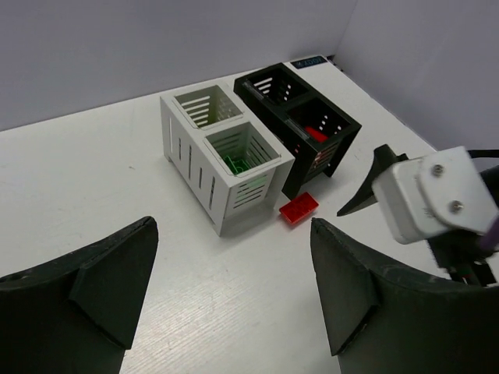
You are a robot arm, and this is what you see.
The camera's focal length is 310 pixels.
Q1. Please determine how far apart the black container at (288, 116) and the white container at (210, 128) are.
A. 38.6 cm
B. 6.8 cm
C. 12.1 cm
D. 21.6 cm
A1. C. 12.1 cm

